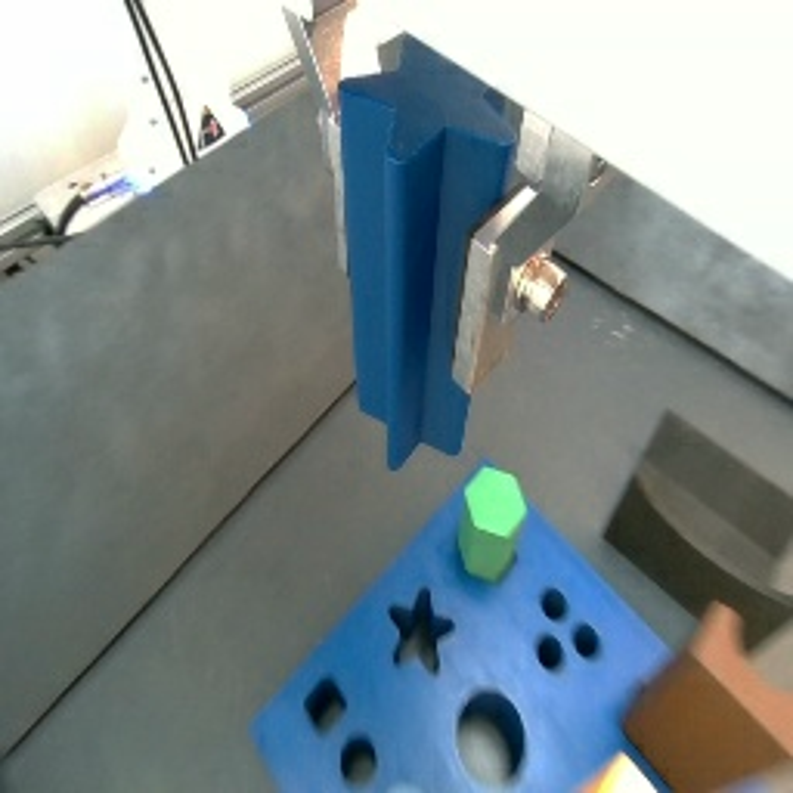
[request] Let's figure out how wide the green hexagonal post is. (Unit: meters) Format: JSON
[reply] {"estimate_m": 0.036}
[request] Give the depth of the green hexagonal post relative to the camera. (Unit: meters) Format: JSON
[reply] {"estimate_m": 0.312}
